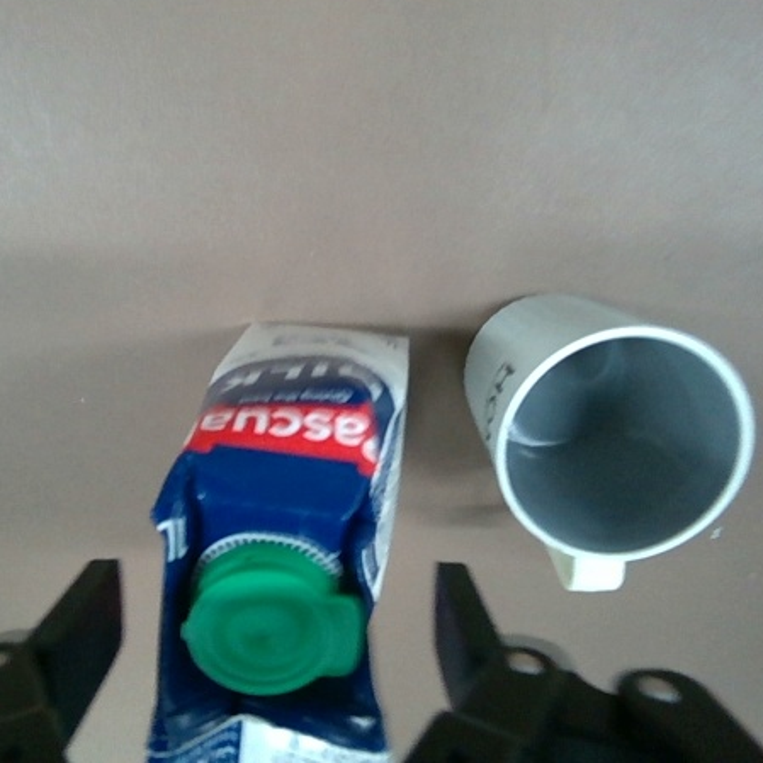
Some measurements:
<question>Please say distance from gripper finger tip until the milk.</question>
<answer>0.044m</answer>
